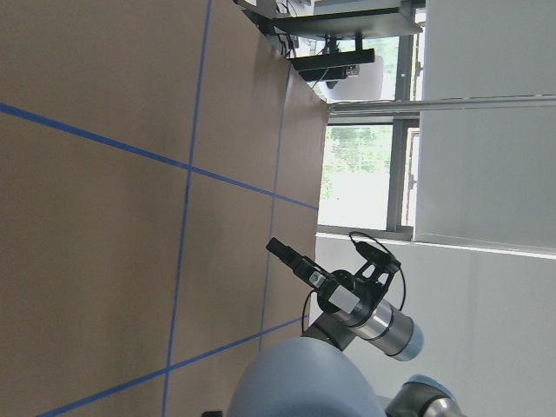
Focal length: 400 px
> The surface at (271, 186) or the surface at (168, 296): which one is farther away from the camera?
The surface at (271, 186).
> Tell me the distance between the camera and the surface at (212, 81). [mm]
Around 856 mm.
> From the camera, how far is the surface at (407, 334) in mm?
Around 729 mm.
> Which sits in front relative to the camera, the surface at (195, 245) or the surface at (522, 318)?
The surface at (195, 245).
